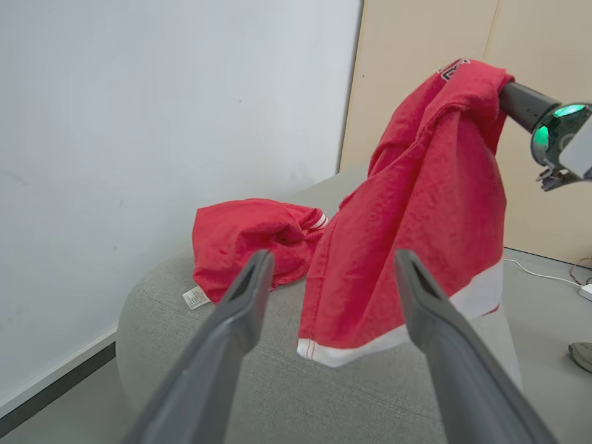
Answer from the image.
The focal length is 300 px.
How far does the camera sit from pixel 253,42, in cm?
84.3 centimetres
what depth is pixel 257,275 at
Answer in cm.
9.4 centimetres
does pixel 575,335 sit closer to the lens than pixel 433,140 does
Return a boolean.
false
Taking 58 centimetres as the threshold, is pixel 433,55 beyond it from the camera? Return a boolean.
true
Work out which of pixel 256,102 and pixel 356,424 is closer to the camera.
pixel 356,424
